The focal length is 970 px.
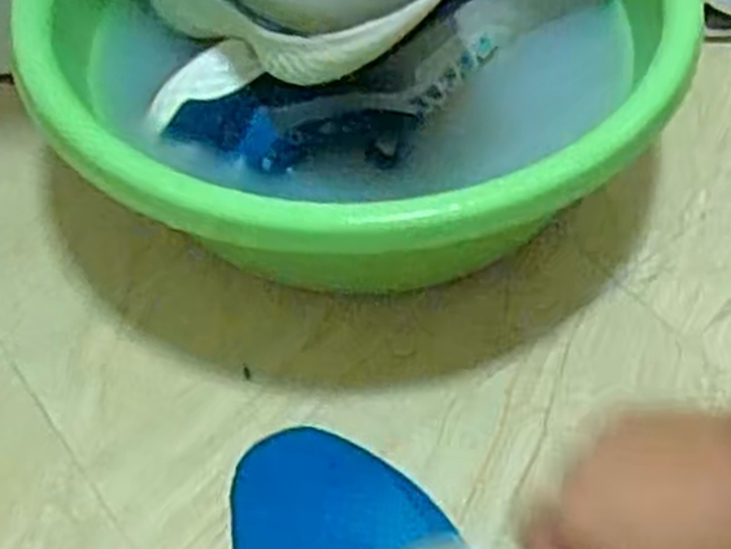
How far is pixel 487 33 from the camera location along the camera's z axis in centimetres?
54.4

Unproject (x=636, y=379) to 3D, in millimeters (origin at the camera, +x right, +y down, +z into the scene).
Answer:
(147, 57, 522)

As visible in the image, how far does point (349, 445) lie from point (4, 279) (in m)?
0.229

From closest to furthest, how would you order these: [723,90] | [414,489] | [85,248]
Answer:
[414,489], [85,248], [723,90]

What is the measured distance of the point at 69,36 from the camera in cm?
50.9

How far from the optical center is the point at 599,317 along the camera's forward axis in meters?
0.547

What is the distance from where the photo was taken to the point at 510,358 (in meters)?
0.535

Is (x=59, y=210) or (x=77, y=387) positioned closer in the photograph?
(x=77, y=387)

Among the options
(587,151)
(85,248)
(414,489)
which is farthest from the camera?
(85,248)

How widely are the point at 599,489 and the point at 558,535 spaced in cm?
2.7

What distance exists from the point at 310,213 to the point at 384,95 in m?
0.111

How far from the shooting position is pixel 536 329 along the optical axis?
544 millimetres

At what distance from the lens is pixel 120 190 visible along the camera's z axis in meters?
0.455

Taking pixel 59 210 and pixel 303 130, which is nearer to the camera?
pixel 303 130

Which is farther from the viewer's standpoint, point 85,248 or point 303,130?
point 85,248

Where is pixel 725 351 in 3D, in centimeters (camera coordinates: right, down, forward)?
(19.9, 4.2, 53.0)

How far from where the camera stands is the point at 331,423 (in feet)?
1.696

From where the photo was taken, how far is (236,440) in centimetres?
51.5

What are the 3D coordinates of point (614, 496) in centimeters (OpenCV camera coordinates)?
(10.6, 9.4, 41.1)

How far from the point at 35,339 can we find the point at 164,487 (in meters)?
0.119

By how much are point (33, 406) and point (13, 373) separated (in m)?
0.026

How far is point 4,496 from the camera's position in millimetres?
502
